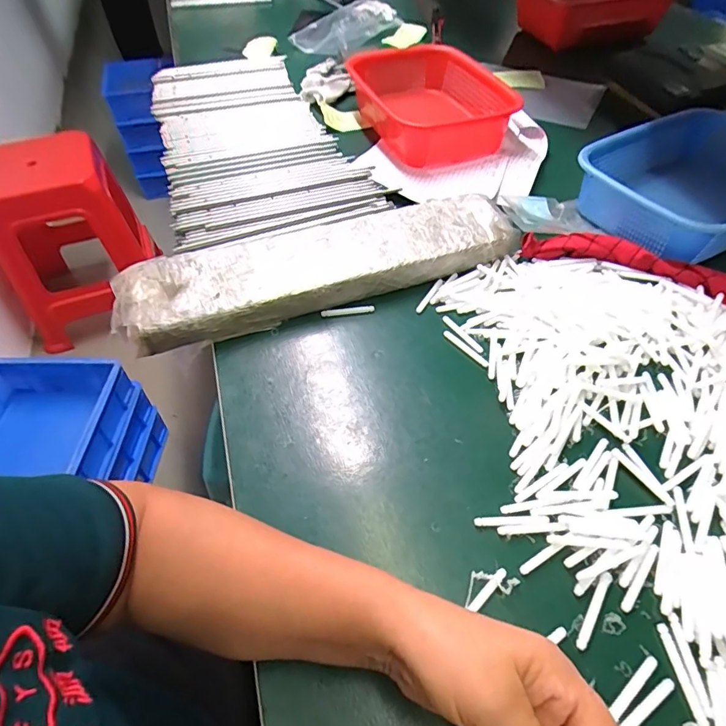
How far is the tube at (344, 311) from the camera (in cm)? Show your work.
Endpoints: (320, 314), (375, 308)
Physical size ≈ 6.1 cm
Size in pixels = √((375 - 320)² + (314 - 308)²) = 55 px
Focal length ≈ 470 px
Depth = focal length × physical size / size in pixels = 470 × 6.1 / 55 = 52.1 cm
